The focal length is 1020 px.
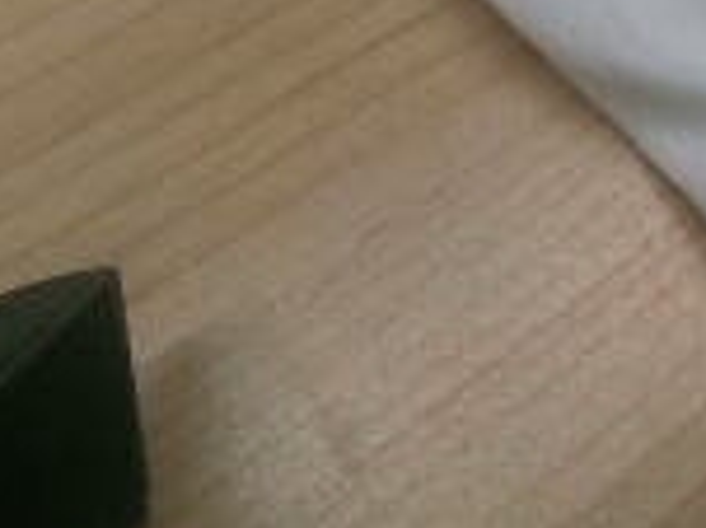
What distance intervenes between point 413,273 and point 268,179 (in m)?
0.019

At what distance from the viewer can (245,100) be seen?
0.117m

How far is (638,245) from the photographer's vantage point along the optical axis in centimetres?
10.4

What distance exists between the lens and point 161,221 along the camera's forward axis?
113mm

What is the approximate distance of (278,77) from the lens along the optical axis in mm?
117

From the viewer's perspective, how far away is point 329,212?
111 mm

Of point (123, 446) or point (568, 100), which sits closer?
point (123, 446)

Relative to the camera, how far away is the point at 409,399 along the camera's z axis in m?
0.103

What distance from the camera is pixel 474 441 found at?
10.0cm

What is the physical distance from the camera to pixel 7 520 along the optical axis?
0.240ft

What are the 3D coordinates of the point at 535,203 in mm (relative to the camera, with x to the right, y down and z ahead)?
(20, -7, 108)

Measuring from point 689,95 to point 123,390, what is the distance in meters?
0.065

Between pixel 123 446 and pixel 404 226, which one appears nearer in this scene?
pixel 123 446

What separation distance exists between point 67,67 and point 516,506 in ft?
0.231

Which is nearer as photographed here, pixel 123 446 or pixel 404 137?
pixel 123 446

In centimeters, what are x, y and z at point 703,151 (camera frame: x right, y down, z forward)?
(3.8, -1.2, 10.5)

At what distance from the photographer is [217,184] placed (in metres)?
0.114

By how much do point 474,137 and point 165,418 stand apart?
4.3cm

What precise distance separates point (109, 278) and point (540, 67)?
54 millimetres

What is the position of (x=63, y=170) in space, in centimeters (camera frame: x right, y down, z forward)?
(-3.1, -1.0, 11.7)
